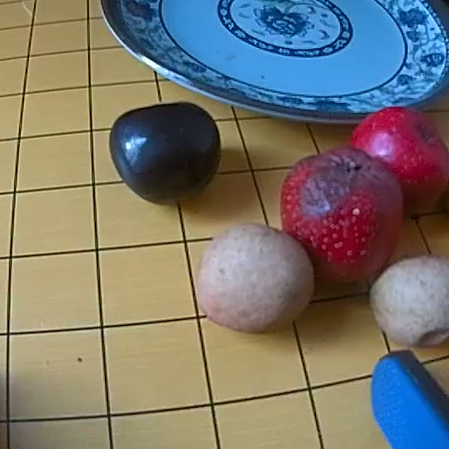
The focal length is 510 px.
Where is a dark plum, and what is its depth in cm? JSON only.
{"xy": [165, 151], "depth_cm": 12.6}
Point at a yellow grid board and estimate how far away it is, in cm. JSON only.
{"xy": [14, 224], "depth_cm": 13.9}
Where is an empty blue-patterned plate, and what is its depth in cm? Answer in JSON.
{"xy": [284, 21], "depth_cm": 19.2}
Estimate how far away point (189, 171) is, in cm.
12.8
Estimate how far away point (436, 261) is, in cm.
10.5
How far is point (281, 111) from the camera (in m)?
0.14
